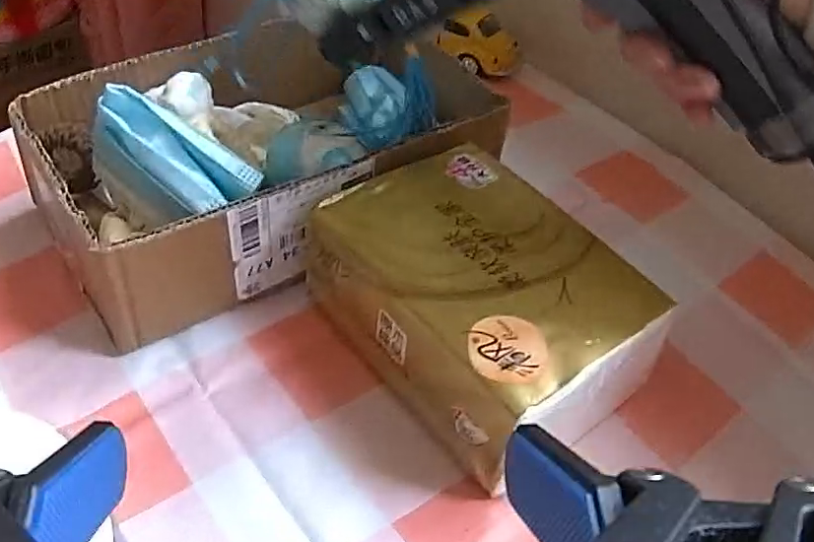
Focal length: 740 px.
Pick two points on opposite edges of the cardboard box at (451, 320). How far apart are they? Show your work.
True span ≈ 10.7 cm
Opposite edges: (386, 381), (567, 215)
Apparent span = sqrt((567 - 386)^2 + (381 - 215)^2) = 246 px
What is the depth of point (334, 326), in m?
0.344
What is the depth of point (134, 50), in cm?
90.9
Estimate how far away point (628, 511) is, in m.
0.083
